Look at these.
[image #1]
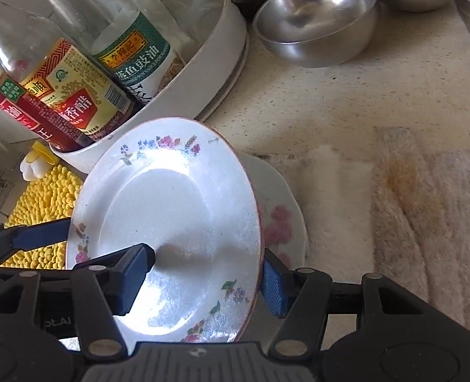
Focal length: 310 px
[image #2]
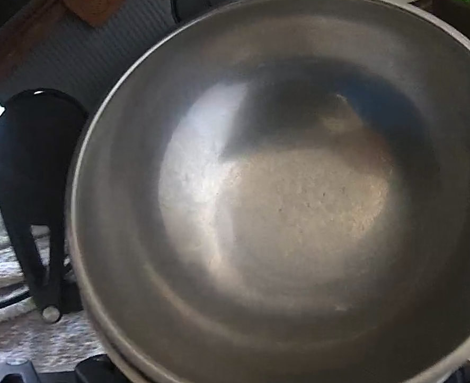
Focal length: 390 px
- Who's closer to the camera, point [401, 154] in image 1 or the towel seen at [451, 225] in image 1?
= towel seen at [451, 225] in image 1
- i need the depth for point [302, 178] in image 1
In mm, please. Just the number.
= 206
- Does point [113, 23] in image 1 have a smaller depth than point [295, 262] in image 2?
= Nope.
